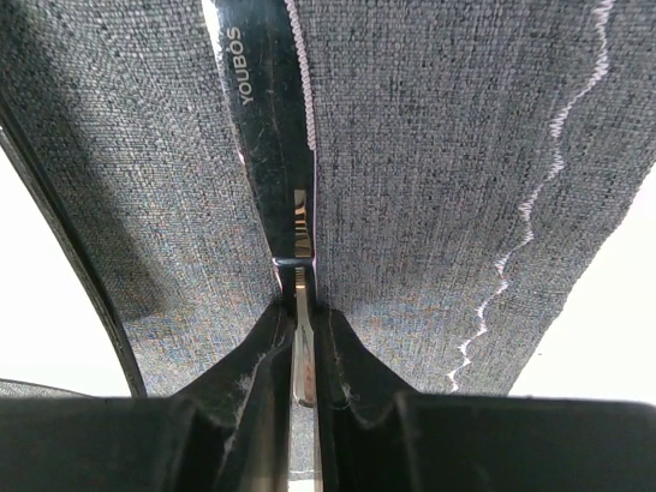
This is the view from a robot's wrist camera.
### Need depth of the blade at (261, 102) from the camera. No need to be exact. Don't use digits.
Ninety-two millimetres.

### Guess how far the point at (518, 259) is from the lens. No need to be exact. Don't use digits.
One hundred twenty-eight millimetres.

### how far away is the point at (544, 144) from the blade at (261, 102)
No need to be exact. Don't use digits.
Fifty-nine millimetres.

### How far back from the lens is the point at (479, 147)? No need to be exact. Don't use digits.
One hundred one millimetres.

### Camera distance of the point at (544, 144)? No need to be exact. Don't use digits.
One hundred millimetres.

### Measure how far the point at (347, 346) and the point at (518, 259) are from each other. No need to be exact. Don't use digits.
Fifty-six millimetres.

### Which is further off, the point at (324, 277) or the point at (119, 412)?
The point at (324, 277).

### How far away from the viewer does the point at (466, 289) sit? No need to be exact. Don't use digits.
One hundred thirty-nine millimetres.

